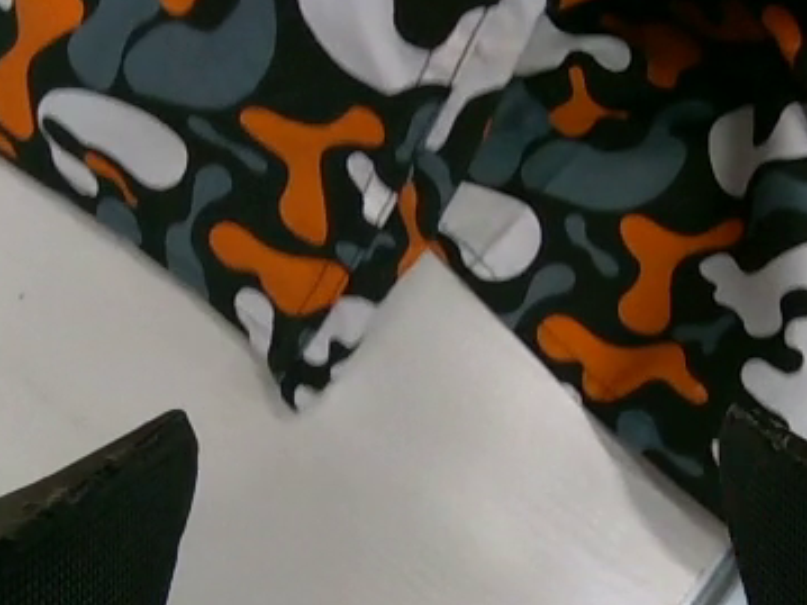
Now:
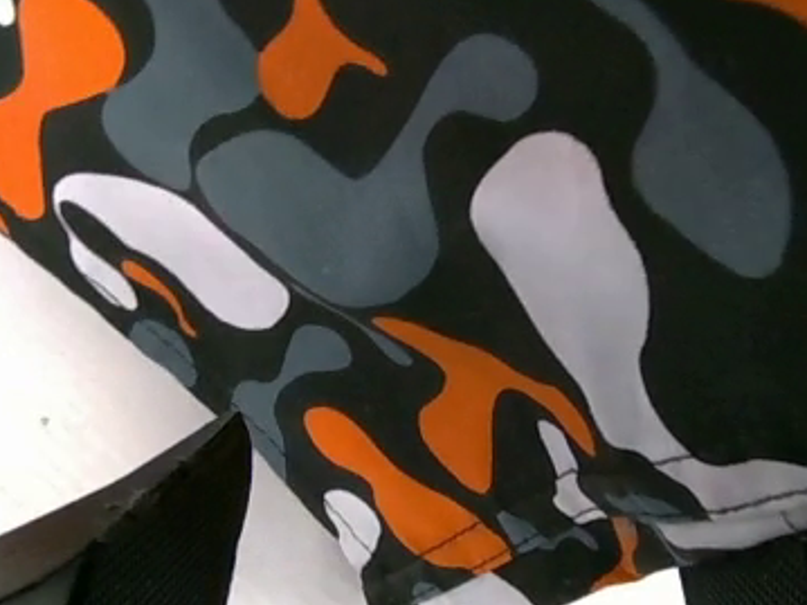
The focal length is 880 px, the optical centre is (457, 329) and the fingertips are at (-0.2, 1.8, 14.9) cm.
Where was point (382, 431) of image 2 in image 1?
[259, 226]
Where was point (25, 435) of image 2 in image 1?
[8, 302]
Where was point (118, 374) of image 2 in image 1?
[84, 249]
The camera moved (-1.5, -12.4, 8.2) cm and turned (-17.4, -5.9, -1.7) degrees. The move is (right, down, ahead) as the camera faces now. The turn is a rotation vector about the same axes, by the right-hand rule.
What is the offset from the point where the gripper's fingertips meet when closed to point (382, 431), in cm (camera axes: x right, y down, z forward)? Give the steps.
Match in image 1: (259, 226)
Lens distortion: small
Without the rotation = (259, 226) rotated by (17.4, 5.9, 1.7) degrees = (347, -65)
Disparity in y = -65 − 431 = -496 px
Pixels from centre = -65 − 329 = -394 px
Depth = (focal length × move down − pixels from centre × move ahead) / disparity = (880 × (-12.4) − (-394) × 8.2) / (-496) = (-10912 − (-3230.8)) / (-496) = -7681.2 / (-496) = 15.5 cm
Right of the camera = (x − centre x) × depth / focal length = (382 − 457) × 15.5 / 880 = -1.3 cm
Down from the camera = (y − centre y) × depth / focal length = (431 − 329) × 15.5 / 880 = 1.8 cm
Offset = (right, down, depth) − fingertips = (-1.3, 1.8, 15.5) − (-0.2, 1.8, 14.9) = (-1.1, 0.0, 0.6) cm
Between the fingers? yes
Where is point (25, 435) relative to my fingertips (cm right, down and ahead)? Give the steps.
Match in image 1: (8, 302)
Lens distortion: small
Without the rotation = (8, 302) rotated by (17.4, 5.9, 1.7) degrees = (100, 19)
Disparity in y = 19 − 435 = -416 px
Pixels from centre = 19 − 329 = -310 px
Depth = (focal length × move down − pixels from centre × move ahead) / disparity = (880 × (-12.4) − (-310) × 8.2) / (-416) = (-10912 − (-2542)) / (-416) = -8370 / (-416) = 20.1 cm
Right of the camera = (x − centre x) × depth / focal length = (25 − 457) × 20.1 / 880 = -9.9 cm
Down from the camera = (y − centre y) × depth / focal length = (435 − 329) × 20.1 / 880 = 2.4 cm
Offset = (right, down, depth) − fingertips = (-9.9, 2.4, 20.1) − (-0.2, 1.8, 14.9) = (-9.7, 0.6, 5.2) cm
Between the fingers? no
